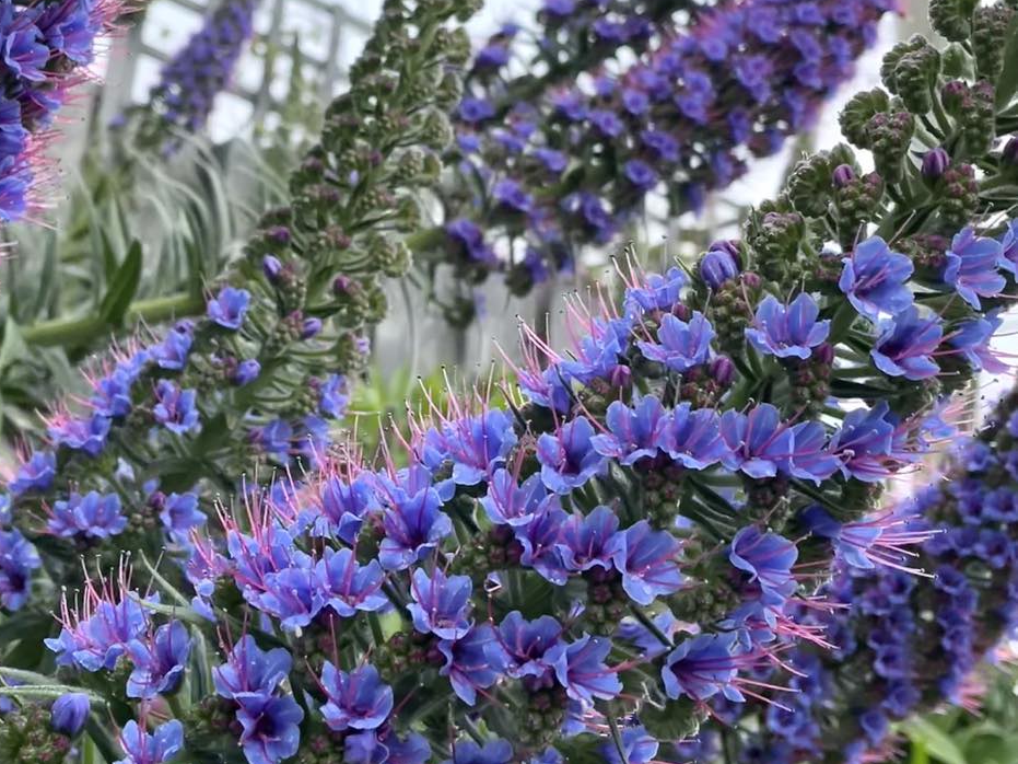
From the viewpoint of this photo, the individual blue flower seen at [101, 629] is 31.7 cm away.
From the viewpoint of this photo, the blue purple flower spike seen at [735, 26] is 63.6 cm away.
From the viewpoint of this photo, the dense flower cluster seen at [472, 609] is 30.3 cm away.
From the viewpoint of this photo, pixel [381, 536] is 31.1 cm away.
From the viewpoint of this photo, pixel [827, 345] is 29.9 cm away.
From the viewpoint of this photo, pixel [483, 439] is 31.0 cm away.
